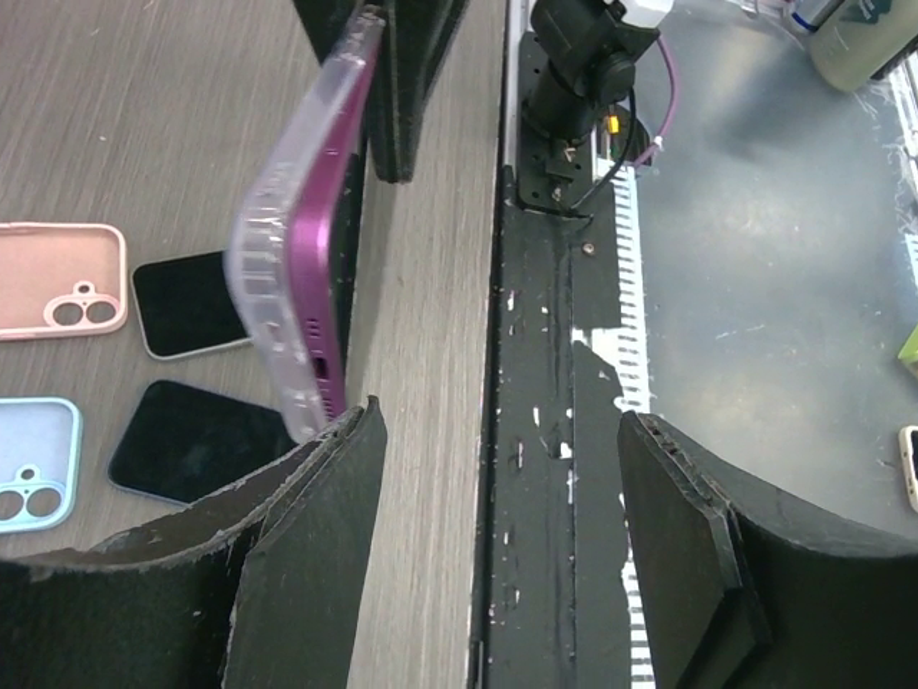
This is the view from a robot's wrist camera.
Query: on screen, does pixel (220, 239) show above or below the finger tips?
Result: above
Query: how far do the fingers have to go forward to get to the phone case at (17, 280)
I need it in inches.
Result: about 7.8 in
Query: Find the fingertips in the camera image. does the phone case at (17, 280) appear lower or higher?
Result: higher
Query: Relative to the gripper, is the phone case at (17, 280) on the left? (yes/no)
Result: yes
